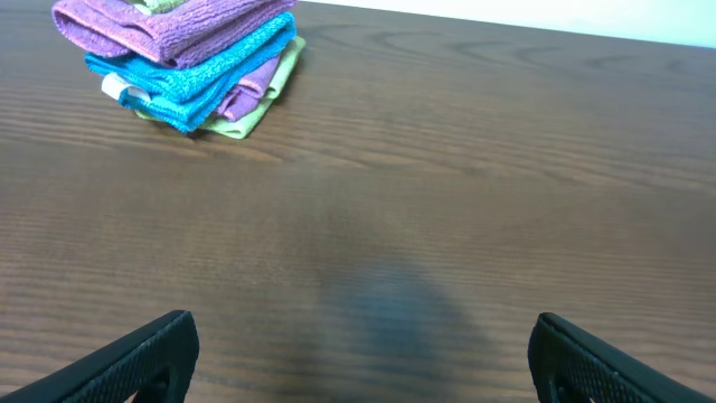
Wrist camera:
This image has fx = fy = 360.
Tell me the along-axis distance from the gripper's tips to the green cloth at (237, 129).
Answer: About 9.3 in
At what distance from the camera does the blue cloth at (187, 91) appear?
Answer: About 10.6 in
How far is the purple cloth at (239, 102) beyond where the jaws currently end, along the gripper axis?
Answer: About 9.8 in
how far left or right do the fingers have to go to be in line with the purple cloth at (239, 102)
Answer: Left: 4.1 in
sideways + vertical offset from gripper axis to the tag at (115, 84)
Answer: Left: 6.7 in; up: 1.4 in
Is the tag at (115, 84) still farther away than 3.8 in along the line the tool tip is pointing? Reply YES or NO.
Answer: YES
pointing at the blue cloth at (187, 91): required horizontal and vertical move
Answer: Left: 5.1 in; up: 1.1 in
